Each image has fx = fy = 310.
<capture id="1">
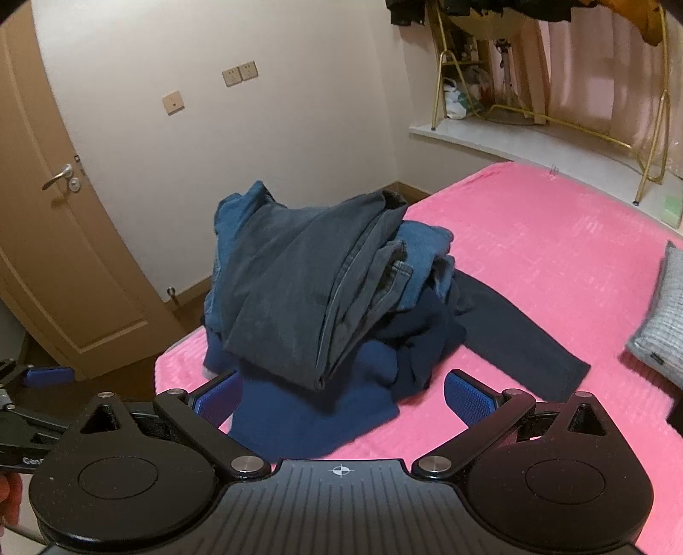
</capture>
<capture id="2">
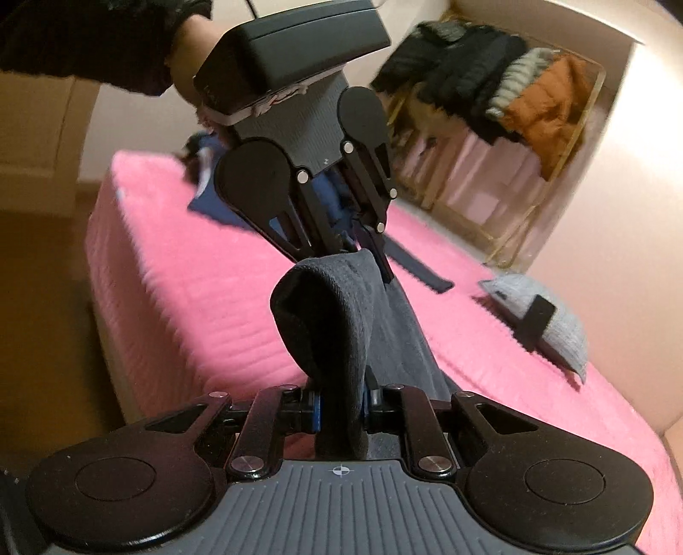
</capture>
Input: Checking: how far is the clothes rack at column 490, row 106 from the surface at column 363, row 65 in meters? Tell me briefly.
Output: Around 0.937 meters.
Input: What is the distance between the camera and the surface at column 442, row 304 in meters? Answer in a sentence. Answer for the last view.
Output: It's about 0.699 meters away.
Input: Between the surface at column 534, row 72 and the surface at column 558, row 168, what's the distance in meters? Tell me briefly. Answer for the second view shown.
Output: Best guess: 0.495 meters.
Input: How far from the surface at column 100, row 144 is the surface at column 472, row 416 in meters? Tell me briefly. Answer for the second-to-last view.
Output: Estimated: 1.688 meters.
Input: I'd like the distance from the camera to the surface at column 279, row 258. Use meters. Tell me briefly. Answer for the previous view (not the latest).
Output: 0.372 meters, roughly.
